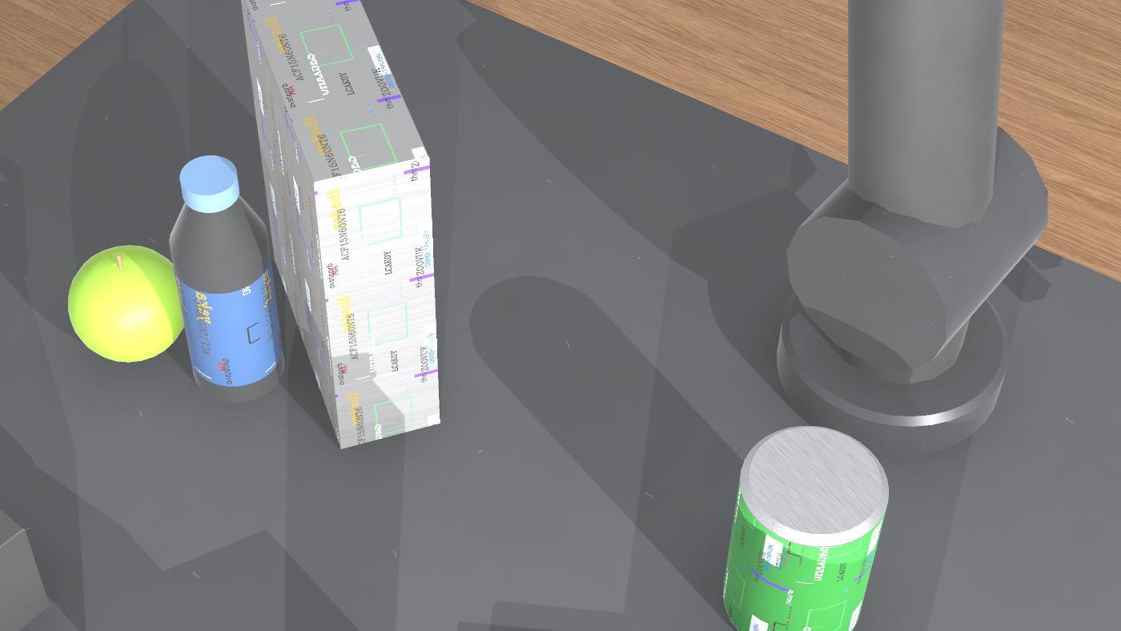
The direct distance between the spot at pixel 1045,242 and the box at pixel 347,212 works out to 67.9 in.
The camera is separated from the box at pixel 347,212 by 38.5 in.
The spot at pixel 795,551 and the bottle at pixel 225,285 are 13.4 in apart.
